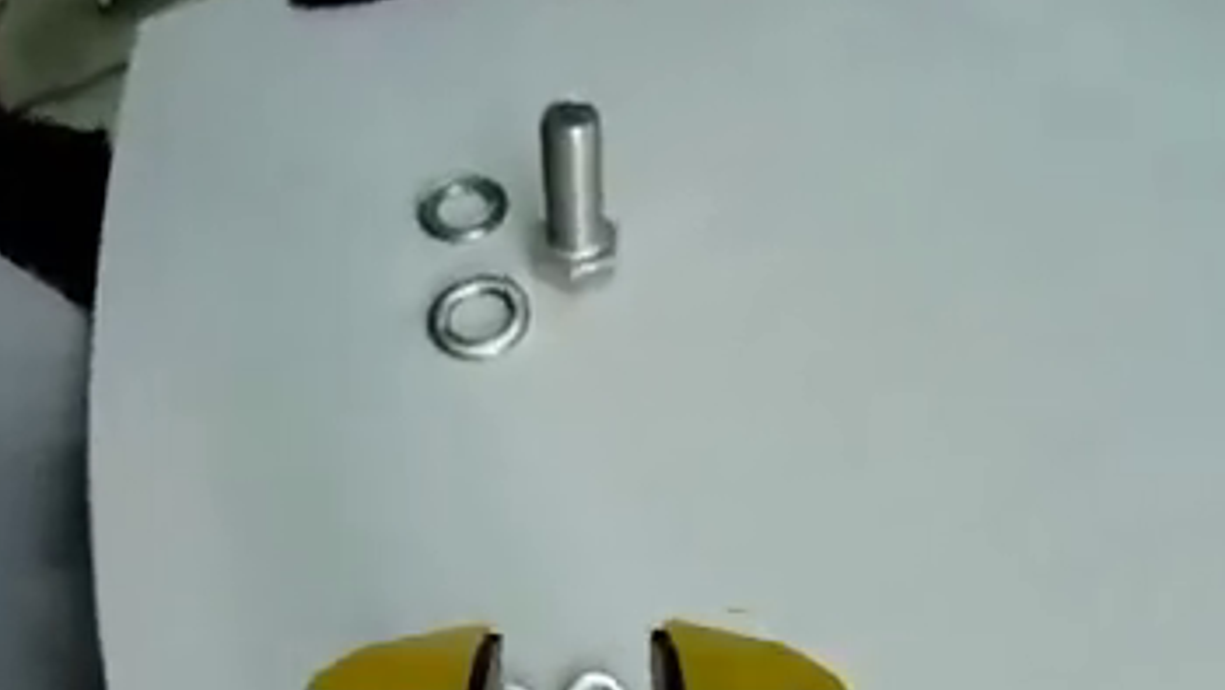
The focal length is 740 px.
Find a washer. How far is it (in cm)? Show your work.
Pixel: (484, 288)
Endpoints: (428, 316), (530, 316)
Apparent size = 530 − 428 = 102 px
True size ≈ 3.6 cm
Depth = focal length × true size ÷ apparent size = 740 × 3.6 ÷ 102 = 26.1 cm
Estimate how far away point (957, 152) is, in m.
0.302
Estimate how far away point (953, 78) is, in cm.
34.0
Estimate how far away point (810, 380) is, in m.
0.232
